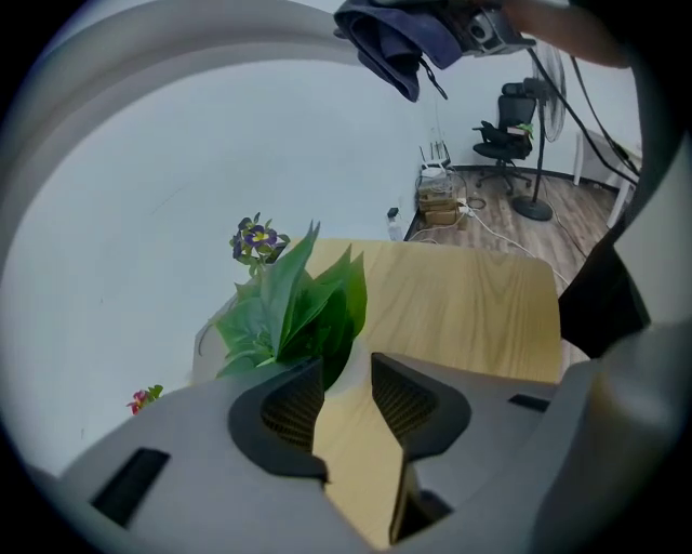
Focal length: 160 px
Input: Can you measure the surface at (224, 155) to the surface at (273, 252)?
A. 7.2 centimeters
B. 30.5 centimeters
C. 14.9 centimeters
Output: B
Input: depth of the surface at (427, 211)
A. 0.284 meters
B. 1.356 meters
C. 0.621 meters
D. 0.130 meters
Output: B
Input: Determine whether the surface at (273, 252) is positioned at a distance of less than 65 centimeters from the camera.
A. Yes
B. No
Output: A
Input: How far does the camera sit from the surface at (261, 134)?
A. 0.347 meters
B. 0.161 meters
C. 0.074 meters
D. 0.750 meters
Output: A
